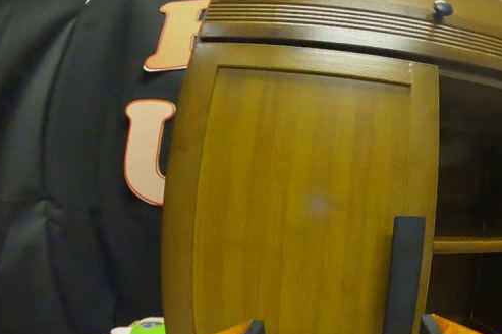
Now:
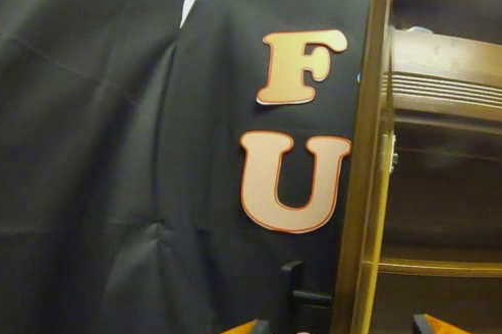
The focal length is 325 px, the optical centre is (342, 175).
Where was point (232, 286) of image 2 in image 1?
[124, 268]
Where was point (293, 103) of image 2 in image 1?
[179, 68]
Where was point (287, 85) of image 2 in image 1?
[176, 51]
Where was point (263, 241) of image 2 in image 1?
[147, 218]
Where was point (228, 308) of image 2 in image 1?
[123, 291]
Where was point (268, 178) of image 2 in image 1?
[150, 148]
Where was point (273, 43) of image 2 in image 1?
[169, 11]
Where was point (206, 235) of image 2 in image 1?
[96, 214]
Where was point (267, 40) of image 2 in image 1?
[163, 9]
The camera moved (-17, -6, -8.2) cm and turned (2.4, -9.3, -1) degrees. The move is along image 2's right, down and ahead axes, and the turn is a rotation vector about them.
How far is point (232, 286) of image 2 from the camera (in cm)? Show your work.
In image 1: (124, 268)
Lens distortion: too large to triangulate
Depth by eye: about 92.7 cm
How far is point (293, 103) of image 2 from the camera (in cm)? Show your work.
In image 1: (179, 68)
Lens distortion: too large to triangulate
Depth by eye: about 92.9 cm
